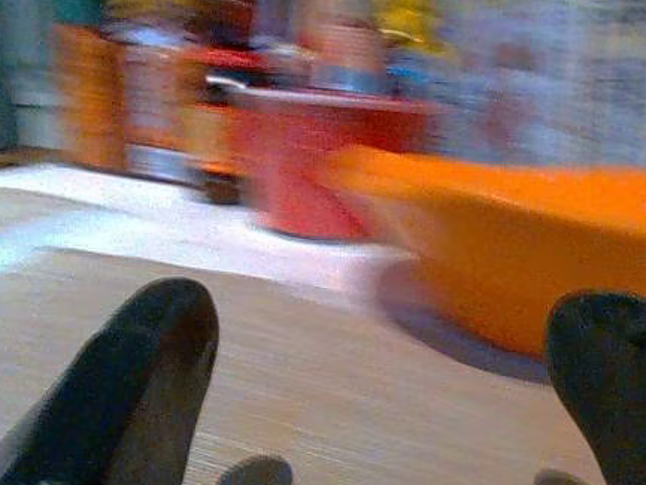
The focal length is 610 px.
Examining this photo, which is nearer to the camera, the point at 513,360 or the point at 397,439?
the point at 397,439

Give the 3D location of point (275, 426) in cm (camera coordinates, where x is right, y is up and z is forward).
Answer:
(-1.2, -4.8, 15.6)

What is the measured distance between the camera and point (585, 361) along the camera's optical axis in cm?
8.9

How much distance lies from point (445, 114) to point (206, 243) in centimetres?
18.1

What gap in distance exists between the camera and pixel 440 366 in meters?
0.20

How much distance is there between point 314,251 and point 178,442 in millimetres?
246

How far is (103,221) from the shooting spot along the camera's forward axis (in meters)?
0.35

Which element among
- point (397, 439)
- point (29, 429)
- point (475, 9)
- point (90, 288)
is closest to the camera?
point (29, 429)

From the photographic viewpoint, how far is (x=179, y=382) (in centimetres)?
8.2

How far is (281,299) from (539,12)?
0.679 ft

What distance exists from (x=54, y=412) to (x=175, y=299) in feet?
0.09

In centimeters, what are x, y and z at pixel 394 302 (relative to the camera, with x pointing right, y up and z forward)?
(3.0, -2.5, 25.6)

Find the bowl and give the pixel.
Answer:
(578, 242)

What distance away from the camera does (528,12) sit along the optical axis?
321mm

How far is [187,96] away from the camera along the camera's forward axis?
44.7cm

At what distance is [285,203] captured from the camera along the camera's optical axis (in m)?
0.36

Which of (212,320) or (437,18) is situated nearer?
(212,320)

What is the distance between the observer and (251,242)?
33.6cm
